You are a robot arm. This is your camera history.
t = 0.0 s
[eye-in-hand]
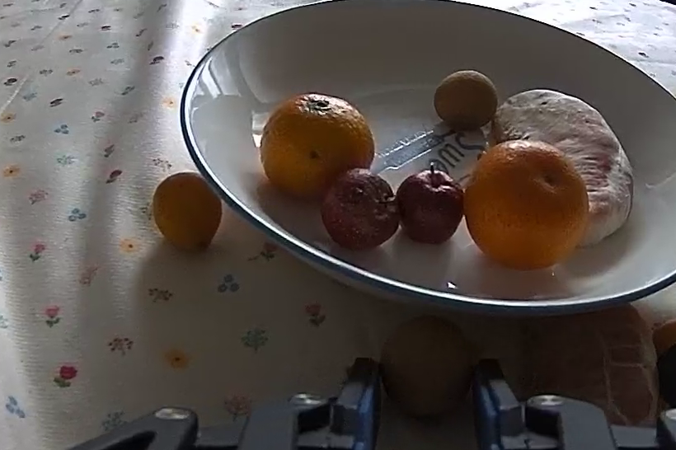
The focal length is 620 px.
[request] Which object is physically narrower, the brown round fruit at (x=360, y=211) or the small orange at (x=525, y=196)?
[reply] The brown round fruit.
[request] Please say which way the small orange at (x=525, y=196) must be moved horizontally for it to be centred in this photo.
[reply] Left.
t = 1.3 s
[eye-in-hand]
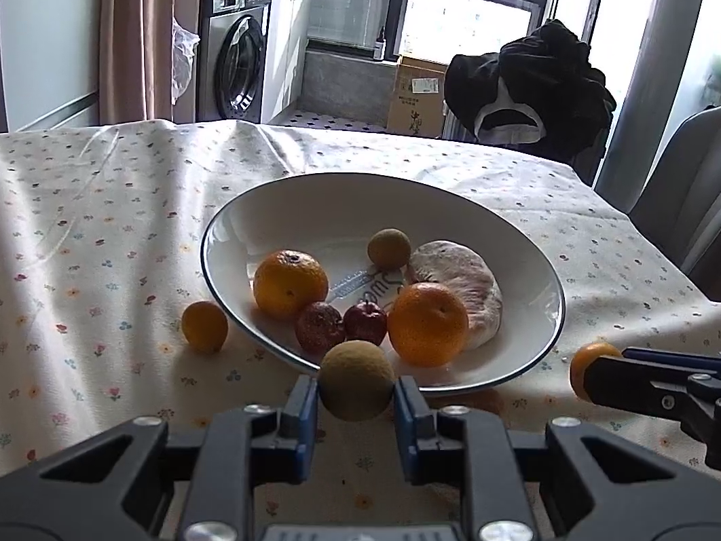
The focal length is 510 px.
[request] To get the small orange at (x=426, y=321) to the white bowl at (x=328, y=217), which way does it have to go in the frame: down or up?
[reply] Up.
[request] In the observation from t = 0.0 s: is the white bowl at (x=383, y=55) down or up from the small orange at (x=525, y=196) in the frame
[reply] Up.
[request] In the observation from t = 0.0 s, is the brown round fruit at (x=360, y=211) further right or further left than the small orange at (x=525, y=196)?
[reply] Left.
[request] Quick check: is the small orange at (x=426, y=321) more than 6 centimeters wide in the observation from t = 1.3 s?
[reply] Nope.
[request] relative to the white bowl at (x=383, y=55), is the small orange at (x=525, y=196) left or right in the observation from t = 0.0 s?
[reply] Right.
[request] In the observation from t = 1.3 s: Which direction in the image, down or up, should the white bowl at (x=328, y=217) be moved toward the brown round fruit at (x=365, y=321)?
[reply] Down.
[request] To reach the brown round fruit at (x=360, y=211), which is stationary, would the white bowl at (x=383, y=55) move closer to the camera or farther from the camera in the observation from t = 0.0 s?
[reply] Closer.
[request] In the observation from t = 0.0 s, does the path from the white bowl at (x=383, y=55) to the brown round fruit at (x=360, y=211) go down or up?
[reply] Down.
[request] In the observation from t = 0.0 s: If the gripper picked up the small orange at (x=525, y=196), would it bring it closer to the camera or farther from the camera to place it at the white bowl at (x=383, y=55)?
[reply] Farther.
